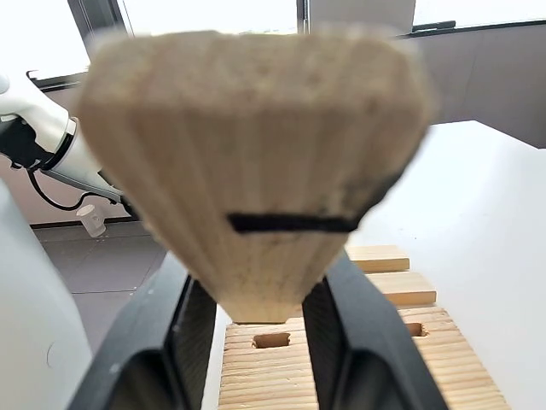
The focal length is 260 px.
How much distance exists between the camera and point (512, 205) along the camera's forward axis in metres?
0.424

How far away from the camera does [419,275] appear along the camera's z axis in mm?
306

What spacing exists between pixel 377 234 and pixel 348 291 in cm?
37.7

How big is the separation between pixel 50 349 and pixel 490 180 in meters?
0.679

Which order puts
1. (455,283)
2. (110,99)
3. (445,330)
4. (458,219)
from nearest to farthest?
(110,99) → (445,330) → (455,283) → (458,219)

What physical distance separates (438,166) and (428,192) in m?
0.121

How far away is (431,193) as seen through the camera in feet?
1.586

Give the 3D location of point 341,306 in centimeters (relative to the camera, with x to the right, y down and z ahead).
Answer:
(1.7, 2.1, 6.2)

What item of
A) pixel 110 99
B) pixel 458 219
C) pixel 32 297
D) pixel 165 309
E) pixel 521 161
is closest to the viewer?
pixel 110 99

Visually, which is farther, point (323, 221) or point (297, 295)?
point (297, 295)

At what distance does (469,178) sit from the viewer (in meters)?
0.507

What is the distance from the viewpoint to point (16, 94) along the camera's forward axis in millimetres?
248

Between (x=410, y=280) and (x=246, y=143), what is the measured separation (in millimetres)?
326

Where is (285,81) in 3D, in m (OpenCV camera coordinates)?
(0.002, -0.017, 0.031)

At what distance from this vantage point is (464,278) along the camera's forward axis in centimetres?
32.5

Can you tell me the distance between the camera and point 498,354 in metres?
0.248

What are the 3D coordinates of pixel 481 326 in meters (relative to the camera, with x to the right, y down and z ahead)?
(0.225, 0.113, 0.273)

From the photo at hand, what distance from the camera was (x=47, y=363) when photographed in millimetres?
187

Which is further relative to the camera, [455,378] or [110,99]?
[455,378]

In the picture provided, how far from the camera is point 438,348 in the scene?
0.775 feet

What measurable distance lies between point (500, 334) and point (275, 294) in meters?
0.318

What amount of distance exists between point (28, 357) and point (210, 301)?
0.186m

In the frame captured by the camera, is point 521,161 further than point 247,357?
Yes
